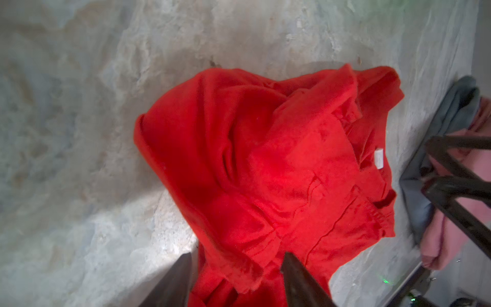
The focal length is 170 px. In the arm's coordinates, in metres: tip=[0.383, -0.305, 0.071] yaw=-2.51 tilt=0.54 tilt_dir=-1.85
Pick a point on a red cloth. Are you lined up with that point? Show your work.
Red cloth: pixel (244, 178)
Going straight down, the gripper lands at: (207, 216)
Gap right in the picture ~ 0.020 m
Gap up in the picture ~ 0.034 m
Picture right, in the arm's axes = (cos(yaw), sin(yaw)) = (cos(-2.51), sin(-2.51)) = (-0.807, -0.590)
Picture up, in the arm's axes = (-sin(yaw), cos(yaw)) = (0.590, -0.807)
Move = gap right * picture right + gap up * picture up = 0.020 * (-0.807, -0.590) + 0.034 * (0.590, -0.807) = (0.004, -0.039) m
Target = tip + move = (0.383, -0.305) + (0.004, -0.039) = (0.387, -0.344) m
Distance to move = sqrt(0.004**2 + (-0.039)**2) = 0.039 m
Lined up (within 0.02 m)? 0.039 >= 0.02, so no
